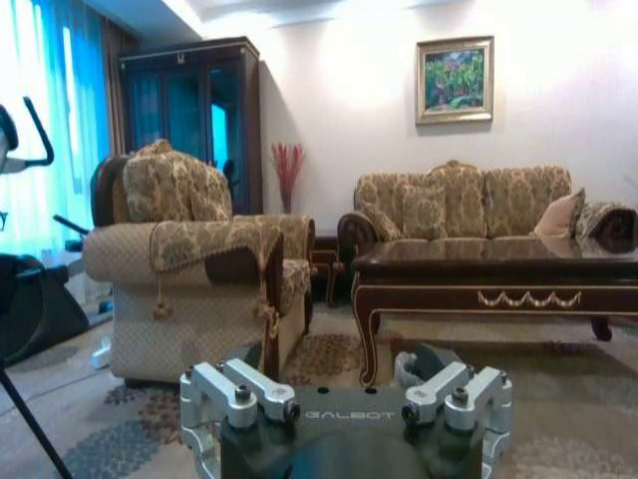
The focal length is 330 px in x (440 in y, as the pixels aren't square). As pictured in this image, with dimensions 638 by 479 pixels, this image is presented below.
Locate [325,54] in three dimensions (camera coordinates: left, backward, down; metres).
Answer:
(-0.019, -3.664, -1.571)

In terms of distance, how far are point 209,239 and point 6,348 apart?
65.61 inches

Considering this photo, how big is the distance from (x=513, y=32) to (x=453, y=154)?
1077 millimetres

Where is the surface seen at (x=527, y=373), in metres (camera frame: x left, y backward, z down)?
(-1.105, -1.739, 0.545)

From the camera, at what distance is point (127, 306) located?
170.7cm

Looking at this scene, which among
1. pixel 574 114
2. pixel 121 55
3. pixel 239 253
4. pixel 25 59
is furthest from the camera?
pixel 121 55

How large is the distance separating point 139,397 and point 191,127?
2557 mm

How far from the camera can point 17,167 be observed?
2143mm

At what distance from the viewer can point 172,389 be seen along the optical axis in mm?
1716

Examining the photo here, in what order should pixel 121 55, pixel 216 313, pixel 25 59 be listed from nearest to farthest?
pixel 216 313
pixel 25 59
pixel 121 55

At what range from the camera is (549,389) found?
1601 millimetres

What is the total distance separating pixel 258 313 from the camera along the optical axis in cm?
144.4

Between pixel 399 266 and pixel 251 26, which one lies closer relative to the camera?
pixel 399 266

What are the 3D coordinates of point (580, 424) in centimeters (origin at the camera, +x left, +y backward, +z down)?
(-108.1, -135.1, 58.6)

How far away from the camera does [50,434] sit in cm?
139.6

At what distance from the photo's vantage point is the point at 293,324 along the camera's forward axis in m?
2.036

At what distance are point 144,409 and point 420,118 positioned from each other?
3.181 metres

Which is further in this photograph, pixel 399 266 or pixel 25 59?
pixel 25 59

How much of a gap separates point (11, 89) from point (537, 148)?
494.0 cm

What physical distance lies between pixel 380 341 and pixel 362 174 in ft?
5.923

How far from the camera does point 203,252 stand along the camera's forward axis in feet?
4.753

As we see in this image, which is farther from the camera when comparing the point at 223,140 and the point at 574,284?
the point at 223,140

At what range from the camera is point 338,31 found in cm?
362.7
